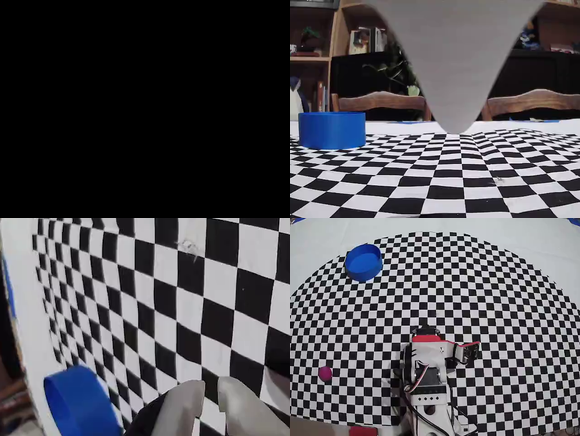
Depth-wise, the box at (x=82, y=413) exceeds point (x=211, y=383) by twelve centimetres.
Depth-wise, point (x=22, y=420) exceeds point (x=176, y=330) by one hundred twenty-two centimetres.
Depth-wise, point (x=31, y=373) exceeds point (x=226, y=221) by forty-six centimetres.
